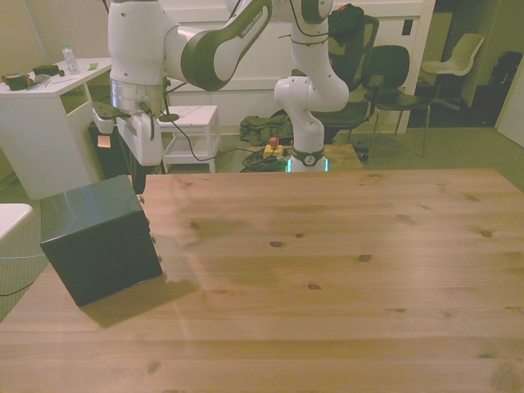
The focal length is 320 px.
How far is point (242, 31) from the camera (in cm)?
57.2
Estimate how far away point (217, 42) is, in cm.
52.5
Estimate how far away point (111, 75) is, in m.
0.532
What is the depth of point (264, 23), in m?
0.630
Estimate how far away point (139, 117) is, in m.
0.531
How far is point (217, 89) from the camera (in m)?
0.575
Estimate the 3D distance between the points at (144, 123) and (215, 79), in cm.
14.2
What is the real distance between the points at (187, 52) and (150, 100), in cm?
10.3
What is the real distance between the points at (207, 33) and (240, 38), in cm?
6.8
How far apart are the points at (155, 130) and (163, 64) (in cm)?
13.8
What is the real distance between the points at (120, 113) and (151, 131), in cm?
9.8
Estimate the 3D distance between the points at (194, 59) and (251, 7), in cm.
16.8
